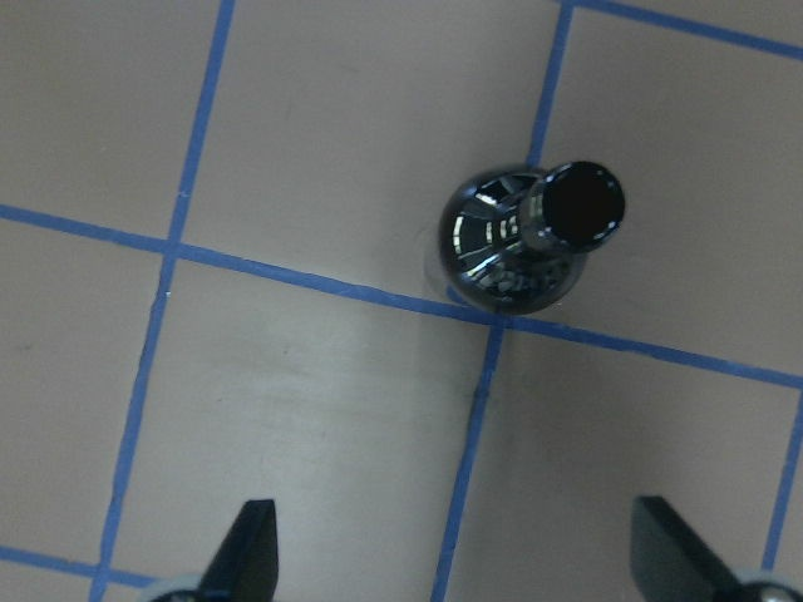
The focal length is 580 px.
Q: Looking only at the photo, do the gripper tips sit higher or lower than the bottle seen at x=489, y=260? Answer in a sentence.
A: In the photo, the gripper tips appear lower than the bottle seen at x=489, y=260.
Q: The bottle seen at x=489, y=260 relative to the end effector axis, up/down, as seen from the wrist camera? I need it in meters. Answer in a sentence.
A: In gripper coordinates, the vertical delta from the gripper's pointing axis to the bottle seen at x=489, y=260 is 0.066 m up.
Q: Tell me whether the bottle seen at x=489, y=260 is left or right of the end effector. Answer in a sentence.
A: Measured against the claw, the bottle seen at x=489, y=260 lies right.
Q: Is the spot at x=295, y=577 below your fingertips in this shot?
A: Yes.
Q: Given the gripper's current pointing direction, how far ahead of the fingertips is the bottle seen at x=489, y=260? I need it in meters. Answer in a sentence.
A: In the pointing direction, the distance still to close between the jaws and the bottle seen at x=489, y=260 is 0.100 m.
